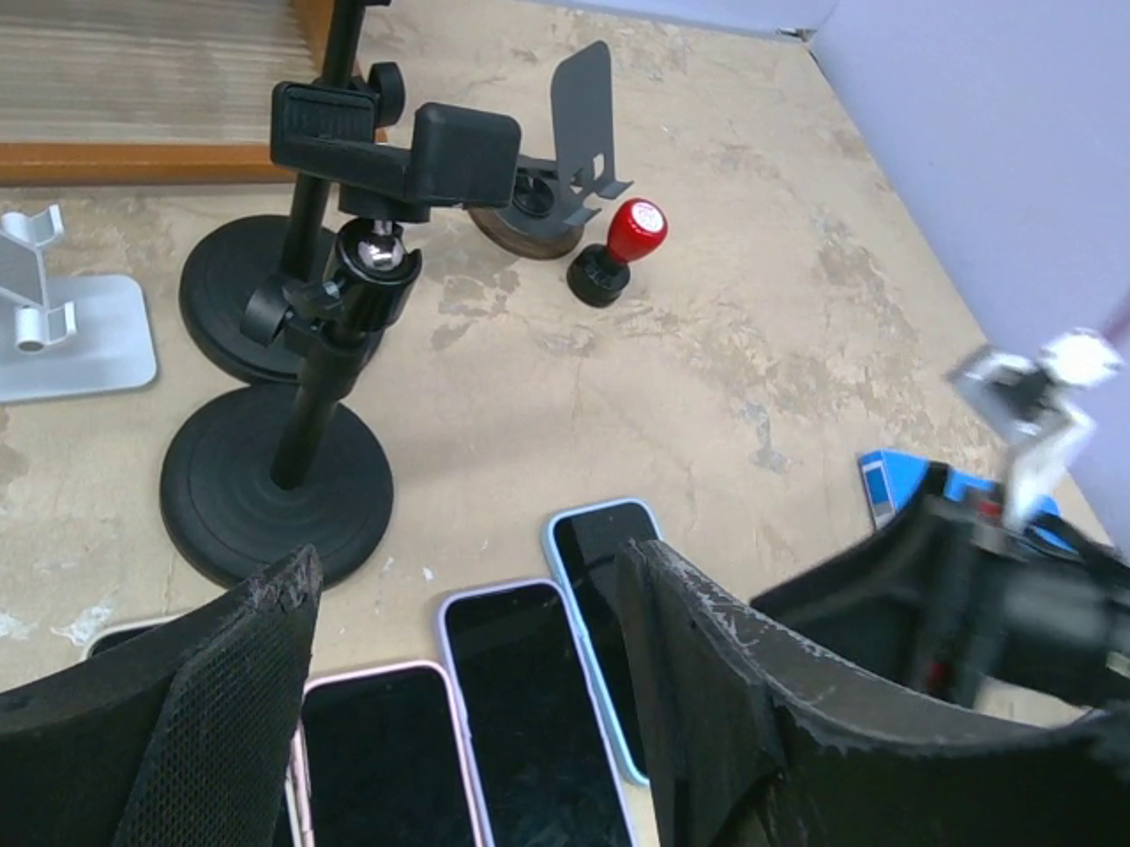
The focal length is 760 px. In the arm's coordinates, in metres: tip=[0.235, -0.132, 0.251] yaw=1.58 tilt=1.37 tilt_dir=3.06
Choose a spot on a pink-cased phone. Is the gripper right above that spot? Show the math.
Pink-cased phone: at (422, 662)
Spot straight below the gripper: (299, 733)
Offset right in the image ≈ 0.052 m
Offset up in the image ≈ 0.035 m
Image right, in the arm's axes = (cos(yaw), sin(yaw)) = (cos(1.58), sin(1.58)) = (-0.009, 1.000)
Image up, in the arm's axes = (-sin(yaw), cos(yaw)) = (-1.000, -0.009)
Move = offset right × image right + offset up × image up = 0.052 × (-0.009, 1.000) + 0.035 × (-1.000, -0.009) = (-0.035, 0.052) m
New position = tip + move = (0.235, -0.132) + (-0.035, 0.052) = (0.200, -0.080) m
Length of the move = √((-0.035)² + 0.052²) = 0.063 m
Lined up (within 0.02 m)? 0.063 ≥ 0.02, so no
